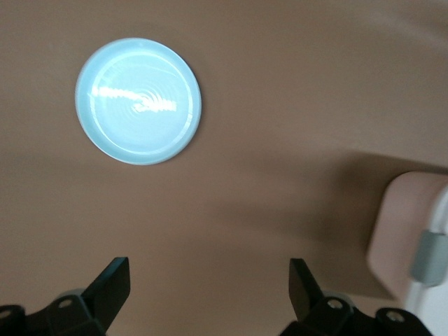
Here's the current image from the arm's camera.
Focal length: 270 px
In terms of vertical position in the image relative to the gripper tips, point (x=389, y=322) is further down.
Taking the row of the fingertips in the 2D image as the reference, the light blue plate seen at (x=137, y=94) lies above it.
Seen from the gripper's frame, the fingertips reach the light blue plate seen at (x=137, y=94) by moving 12.7 centimeters to the left, 15.7 centimeters up and 26.9 centimeters forward.
